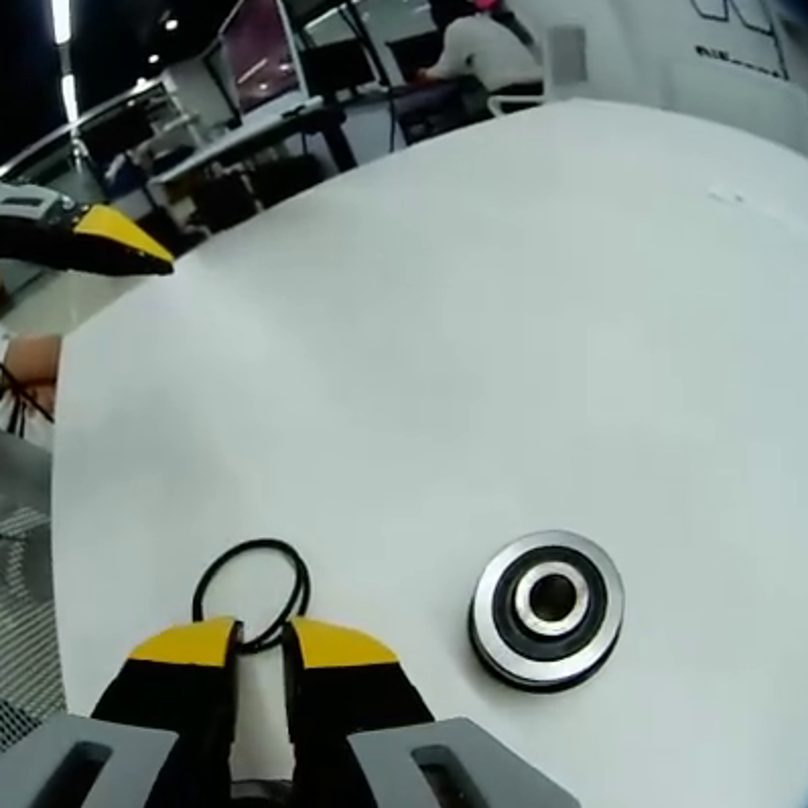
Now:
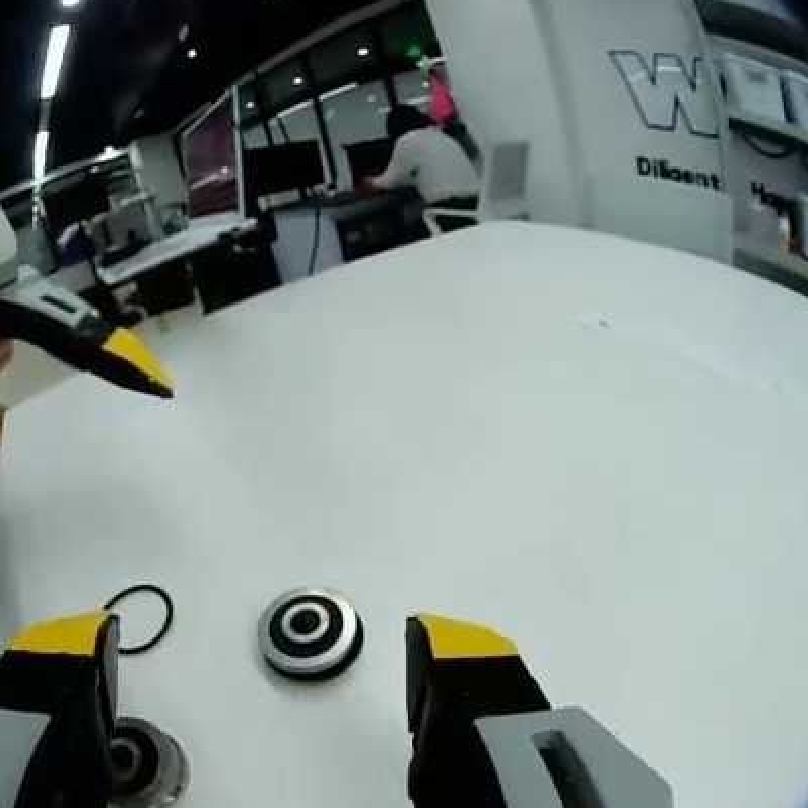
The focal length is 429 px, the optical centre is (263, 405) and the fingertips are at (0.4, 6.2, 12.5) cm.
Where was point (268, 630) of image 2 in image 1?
[491, 609]
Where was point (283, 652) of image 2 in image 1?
[511, 648]
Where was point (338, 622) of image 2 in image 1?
[600, 602]
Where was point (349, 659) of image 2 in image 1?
[600, 662]
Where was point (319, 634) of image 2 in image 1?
[574, 621]
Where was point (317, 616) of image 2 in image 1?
[572, 588]
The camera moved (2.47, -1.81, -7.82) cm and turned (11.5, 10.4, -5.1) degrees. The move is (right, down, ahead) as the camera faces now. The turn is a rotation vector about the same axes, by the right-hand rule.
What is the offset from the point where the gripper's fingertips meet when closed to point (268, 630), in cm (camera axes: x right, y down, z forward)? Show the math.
Same point in image 1: (491, 609)
Lens distortion: large, but it has little effect on this depth
Without the rotation = (491, 609) rotated by (-11.5, -10.4, 5.1) degrees = (397, 724)
Disparity in x = 397 - 268 = 129 px
Pixels from centre = 397 - 263 = 134 px
Depth = (focal length * move right - pixels from centre * move ahead) / disparity = (429 * 2.47 - 134 * (-7.82)) / 129 = (1059.63 - (-1047.88)) / 129 = 2107.51 / 129 = 16.3 cm
Right of the camera: about 0.2 cm
Down from the camera: about 9.4 cm
From the fingertips = (right, down, depth) - fingertips = (0.2, 9.4, 16.3) - (0.4, 6.2, 12.5) = (-0.2, 3.2, 3.8) cm
Between the fingers? no
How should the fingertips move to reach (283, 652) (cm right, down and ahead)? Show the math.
Same point in image 1: (511, 648)
Lens distortion: too large to triangulate
Depth by eye: about 15.1 cm
Right of the camera: about 0.8 cm
Down from the camera: about 9.9 cm
From the fingertips = (right, down, depth) - fingertips = (0.8, 9.9, 15.1) - (0.4, 6.2, 12.5) = (0.4, 3.7, 2.6) cm
Between the fingers? no
